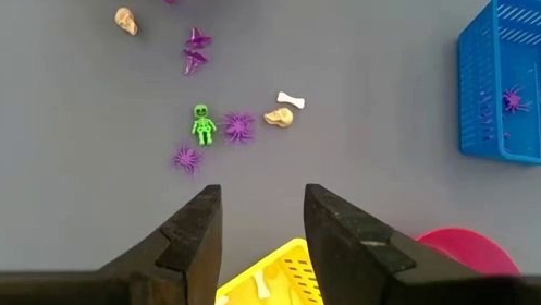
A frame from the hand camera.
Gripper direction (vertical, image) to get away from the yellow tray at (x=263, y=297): up.
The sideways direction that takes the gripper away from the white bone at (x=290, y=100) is left.
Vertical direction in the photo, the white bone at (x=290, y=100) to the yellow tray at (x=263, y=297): down.
